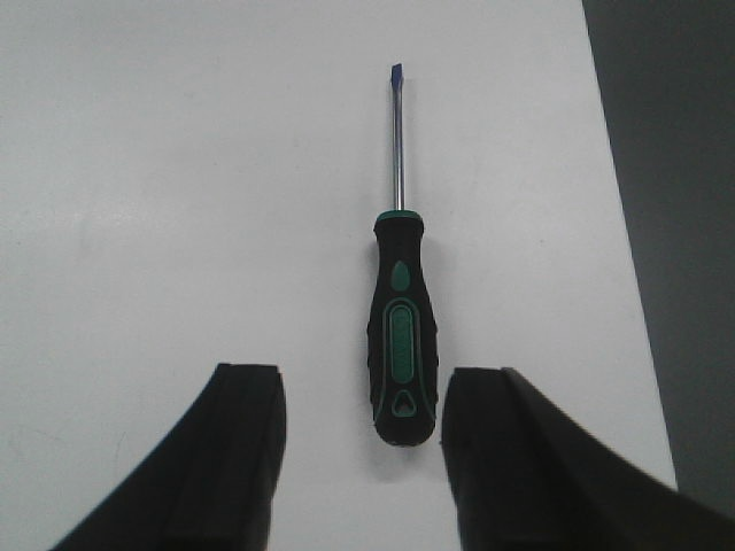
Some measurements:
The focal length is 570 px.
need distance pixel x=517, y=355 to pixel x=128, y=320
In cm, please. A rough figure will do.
19 cm

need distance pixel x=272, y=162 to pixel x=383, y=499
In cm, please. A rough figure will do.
19 cm

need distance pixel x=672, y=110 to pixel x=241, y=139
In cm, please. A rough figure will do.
136 cm

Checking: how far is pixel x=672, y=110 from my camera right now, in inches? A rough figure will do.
55 in

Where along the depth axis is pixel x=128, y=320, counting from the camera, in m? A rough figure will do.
0.29 m

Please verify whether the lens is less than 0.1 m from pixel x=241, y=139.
no

